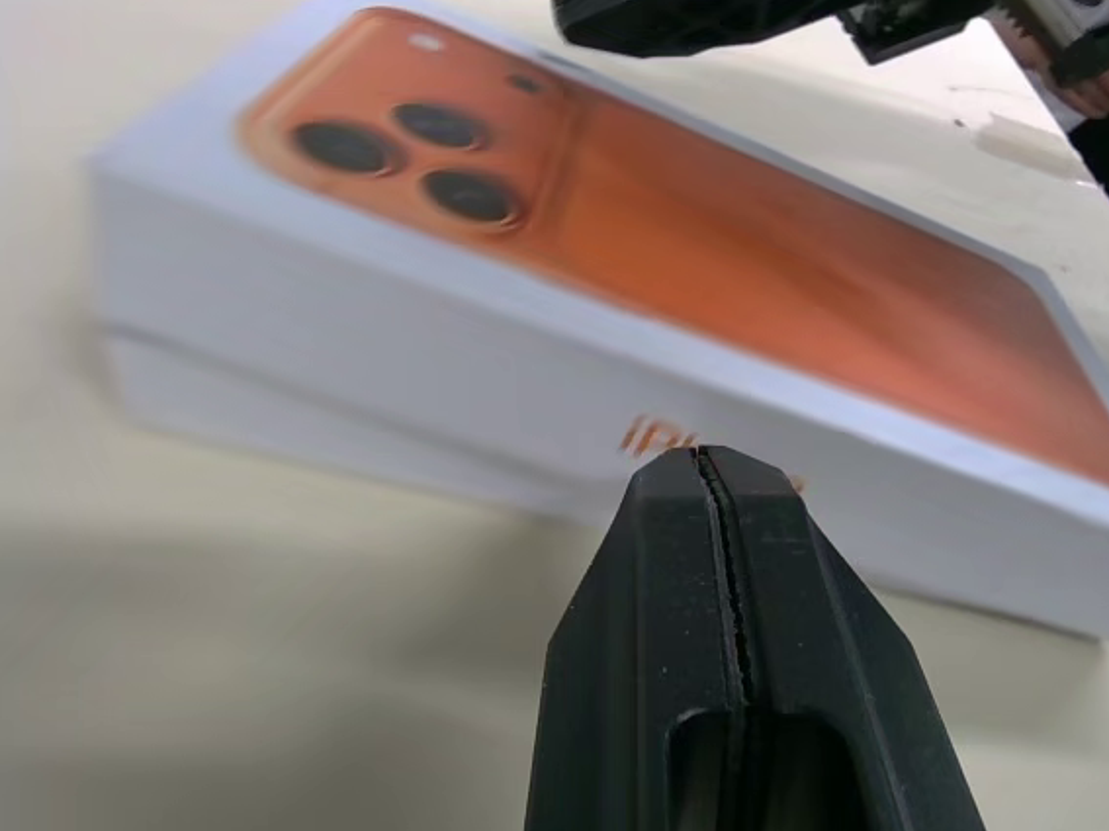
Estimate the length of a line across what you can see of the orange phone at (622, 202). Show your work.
Actual size ≈ 16.2 cm
Edge pixels: (288, 72), (1093, 387)
Apparent size = √((1093 − 288)² + (387 − 72)²) = 864 px
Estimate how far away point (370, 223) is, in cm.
10.1
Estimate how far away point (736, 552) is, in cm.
6.9
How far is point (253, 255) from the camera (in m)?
0.097
